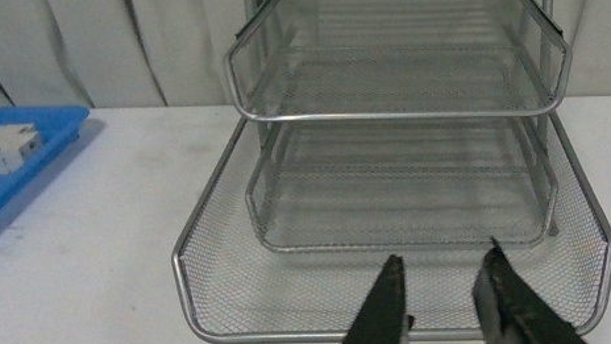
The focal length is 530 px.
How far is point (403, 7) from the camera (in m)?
0.668
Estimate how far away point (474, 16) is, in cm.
67.2
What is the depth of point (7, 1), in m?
0.645
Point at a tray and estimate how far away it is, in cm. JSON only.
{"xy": [419, 41], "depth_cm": 69.4}
